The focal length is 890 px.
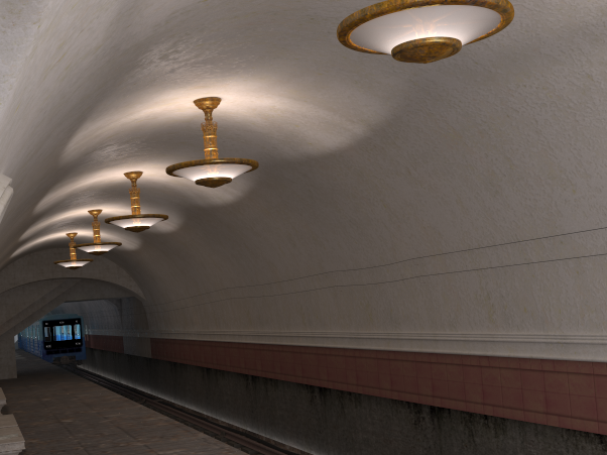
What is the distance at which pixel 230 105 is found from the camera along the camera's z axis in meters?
10.1

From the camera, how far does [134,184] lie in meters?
14.2

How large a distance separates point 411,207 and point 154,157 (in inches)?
171

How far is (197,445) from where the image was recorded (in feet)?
37.6

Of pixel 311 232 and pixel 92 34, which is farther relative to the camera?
pixel 311 232

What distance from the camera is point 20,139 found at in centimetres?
527

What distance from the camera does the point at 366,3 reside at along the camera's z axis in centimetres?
696

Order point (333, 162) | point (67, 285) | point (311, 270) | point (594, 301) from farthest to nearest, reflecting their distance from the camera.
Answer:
point (67, 285), point (311, 270), point (333, 162), point (594, 301)

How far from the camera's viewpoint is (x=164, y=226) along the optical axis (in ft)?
63.9

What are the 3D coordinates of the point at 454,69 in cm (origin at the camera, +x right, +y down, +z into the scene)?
(129, -136, 777)

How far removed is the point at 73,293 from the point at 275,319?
15.1 metres

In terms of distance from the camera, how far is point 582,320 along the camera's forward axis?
332 inches

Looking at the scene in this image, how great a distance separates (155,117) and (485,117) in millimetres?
3896

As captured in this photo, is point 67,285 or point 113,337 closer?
point 67,285

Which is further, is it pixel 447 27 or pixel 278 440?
pixel 278 440

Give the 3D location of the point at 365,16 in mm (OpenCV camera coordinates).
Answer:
(332, -1127, 4860)

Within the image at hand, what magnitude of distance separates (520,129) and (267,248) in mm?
8312

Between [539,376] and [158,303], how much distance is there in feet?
62.4

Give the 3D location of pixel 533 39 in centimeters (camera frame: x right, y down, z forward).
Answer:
(174, -141, 685)

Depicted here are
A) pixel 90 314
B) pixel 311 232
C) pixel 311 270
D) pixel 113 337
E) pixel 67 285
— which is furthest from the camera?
pixel 90 314

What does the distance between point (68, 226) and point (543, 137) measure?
15602 millimetres

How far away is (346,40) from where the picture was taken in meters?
5.25

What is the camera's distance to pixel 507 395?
9.69 metres
